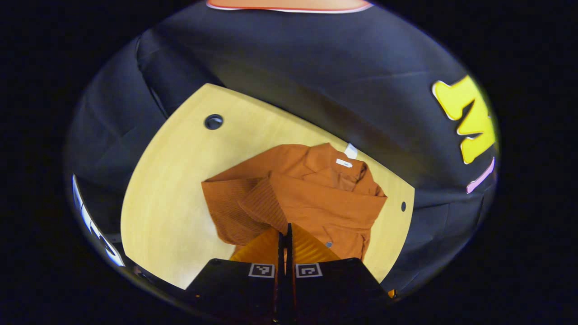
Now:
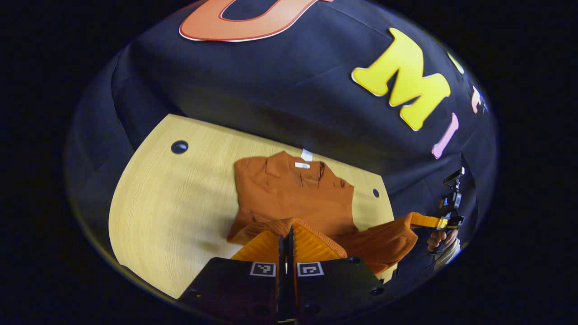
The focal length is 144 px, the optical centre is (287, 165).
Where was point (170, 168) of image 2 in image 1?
[200, 145]
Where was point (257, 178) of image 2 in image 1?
[292, 170]
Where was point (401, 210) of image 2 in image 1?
[417, 226]
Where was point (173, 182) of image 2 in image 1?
[199, 160]
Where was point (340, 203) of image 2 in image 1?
[367, 212]
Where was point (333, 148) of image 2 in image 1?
[382, 153]
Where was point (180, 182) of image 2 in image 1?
[207, 162]
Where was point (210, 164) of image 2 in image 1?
[245, 145]
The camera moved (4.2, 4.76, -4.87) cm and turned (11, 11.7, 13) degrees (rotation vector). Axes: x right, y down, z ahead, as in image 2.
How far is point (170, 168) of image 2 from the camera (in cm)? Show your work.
Match in image 1: (200, 145)
Lens distortion: too large to triangulate
Estimated depth ~ 32.8 cm
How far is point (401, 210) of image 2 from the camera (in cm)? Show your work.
Match in image 1: (417, 226)
Lens distortion: too large to triangulate
Estimated depth ~ 74.1 cm
